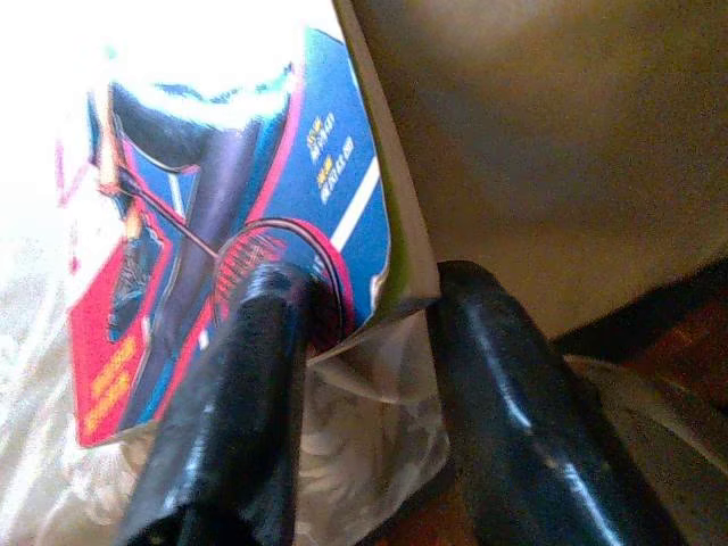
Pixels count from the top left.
The actual distance between point [302, 261] and point [5, 321] is close to 0.249 m.
Relative to the camera, point [204, 98] sits at a depth of 0.126 m.
In this image, the depth of point [168, 138] is roughly 0.141 m.
The straight-line distance between point [204, 98] and point [378, 36] is 0.060 m.
Between point [5, 321] and point [302, 261], the one that comes first in depth is point [302, 261].
Comparing point [362, 463] with point [378, 36], the nearer to the camera is point [378, 36].
Looking through the camera, point [32, 367] is about 0.223 m away.
